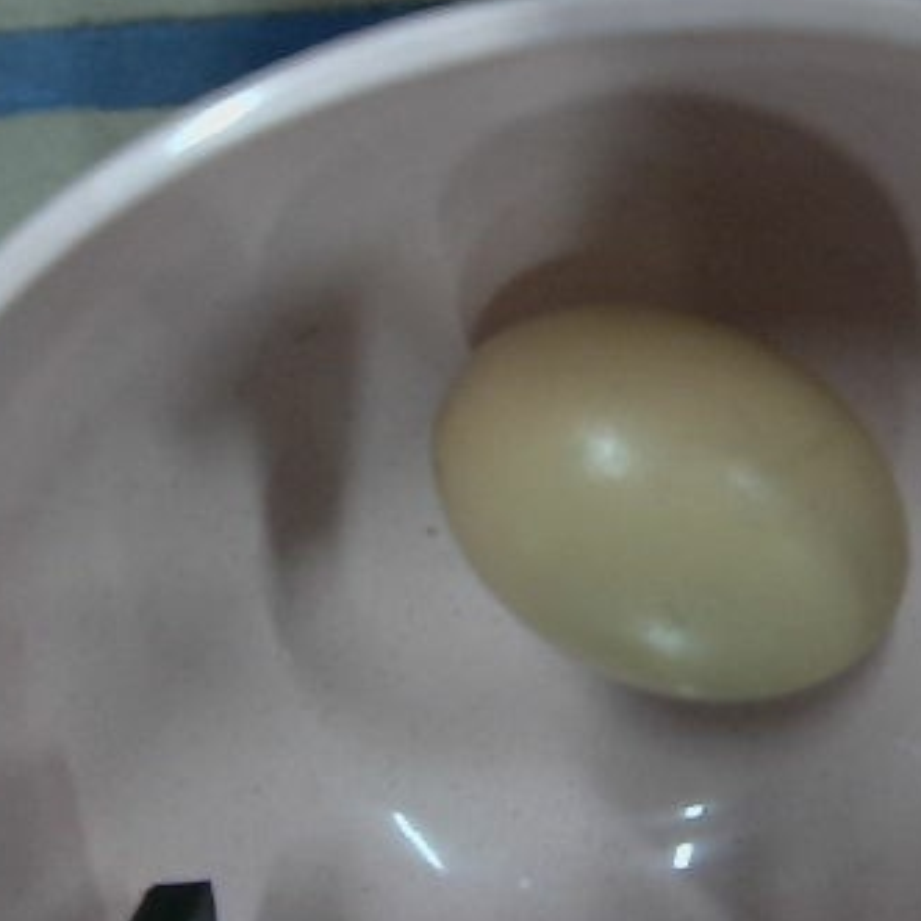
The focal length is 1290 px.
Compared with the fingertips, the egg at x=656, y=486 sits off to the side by four millimetres to the right.
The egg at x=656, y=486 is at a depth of one hundred thirty-seven millimetres.
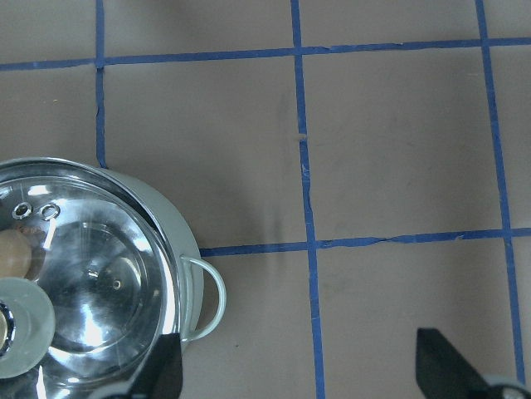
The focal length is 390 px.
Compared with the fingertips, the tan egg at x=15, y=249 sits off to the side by two hundred sixty-six millimetres to the left.
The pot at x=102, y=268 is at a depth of four hundred thirteen millimetres.
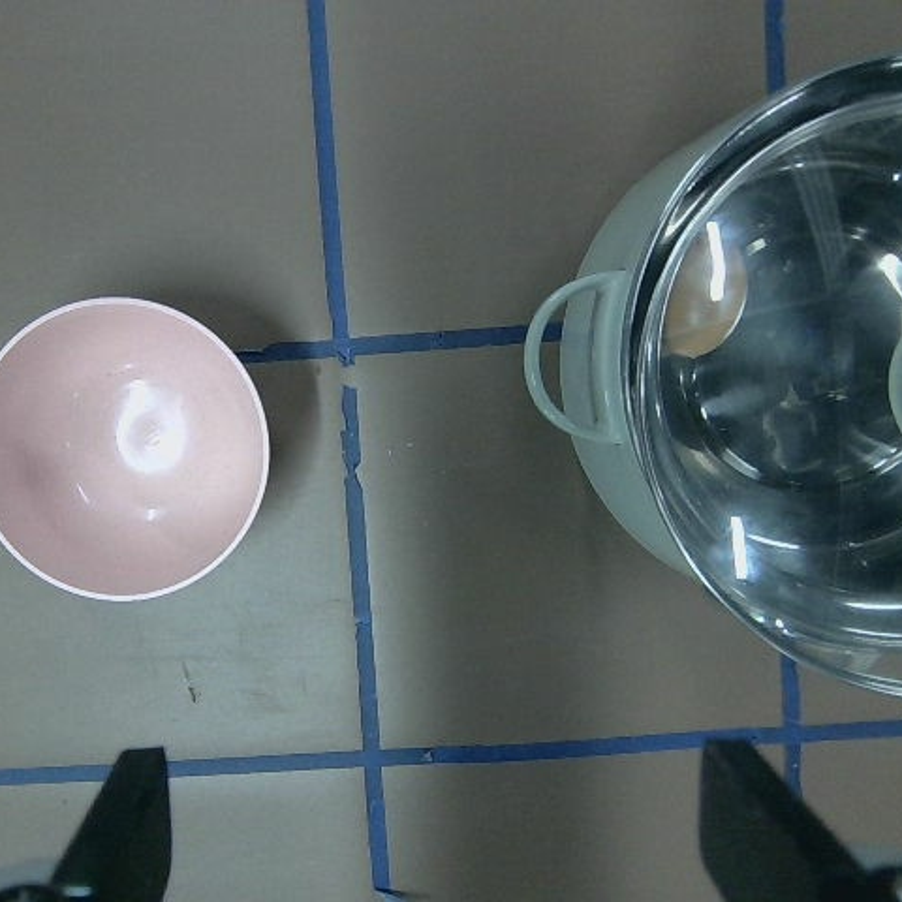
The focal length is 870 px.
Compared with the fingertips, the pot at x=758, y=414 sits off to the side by one hundred eighty-seven millimetres to the right.
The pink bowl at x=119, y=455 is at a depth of four hundred eighty-six millimetres.
